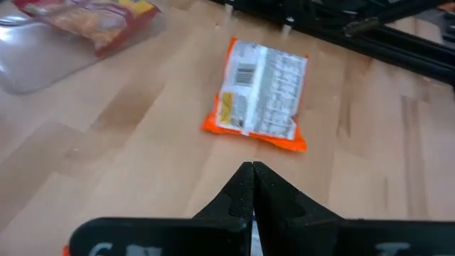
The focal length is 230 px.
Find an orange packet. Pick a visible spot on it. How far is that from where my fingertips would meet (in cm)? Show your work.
Where the fingertips would meet: pixel (250, 170), depth ≈ 11.0 cm
Orange packet: pixel (259, 97), depth ≈ 27.3 cm
Ahead = object depth - fingertip depth = 27.3 - 11.0 = 16.3 cm
Right of the fingertips ≈ 2.5 cm
Down from the fingertips ≈ -5.9 cm
Total distance = √(ahead² + right² + down²) = √(16.3² + 2.5² + (-5.9)²) = 17.5 cm
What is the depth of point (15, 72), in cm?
29.1
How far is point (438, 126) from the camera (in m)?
0.34
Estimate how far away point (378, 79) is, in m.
0.38
